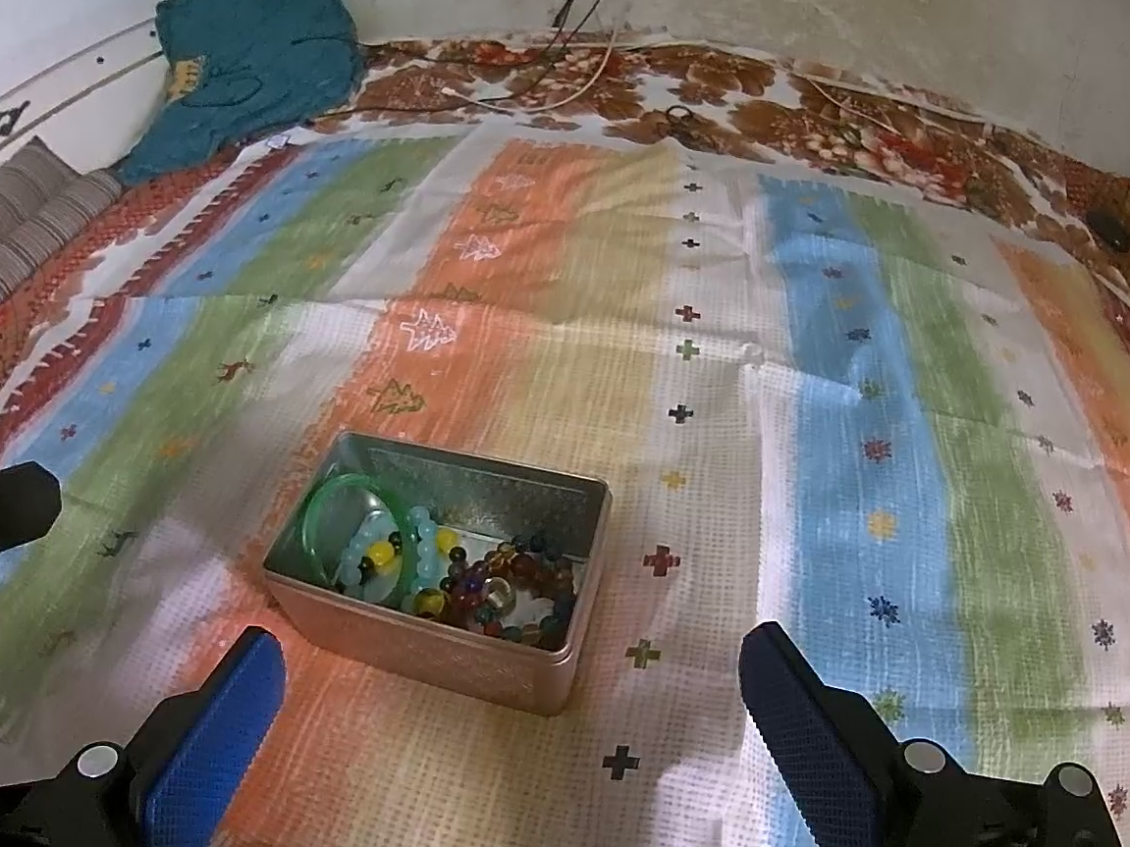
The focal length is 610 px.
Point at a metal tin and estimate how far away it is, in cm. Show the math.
Position in the image: (482, 495)
Opposite edges: (406, 675), (461, 453)
Apparent size = √((461 - 406)² + (675 - 453)²) = 229 px
True size ≈ 10.9 cm
Depth = focal length · true size / apparent size = 610 · 10.9 / 229 = 29.0 cm
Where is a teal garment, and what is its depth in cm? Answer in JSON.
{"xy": [275, 43], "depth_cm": 80.6}
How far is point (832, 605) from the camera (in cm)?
29.4
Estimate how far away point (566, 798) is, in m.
0.233
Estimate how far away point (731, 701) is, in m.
0.250
